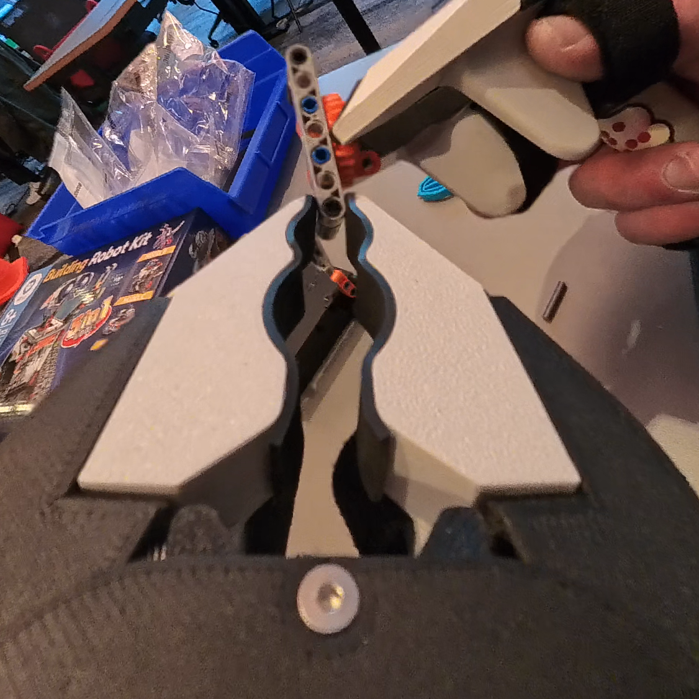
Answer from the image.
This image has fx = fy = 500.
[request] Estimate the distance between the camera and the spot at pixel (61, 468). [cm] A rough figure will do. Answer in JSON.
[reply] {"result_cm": 7}
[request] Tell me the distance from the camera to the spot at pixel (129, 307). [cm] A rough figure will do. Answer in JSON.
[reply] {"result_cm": 41}
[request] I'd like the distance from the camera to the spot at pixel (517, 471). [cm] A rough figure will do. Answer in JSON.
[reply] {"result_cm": 7}
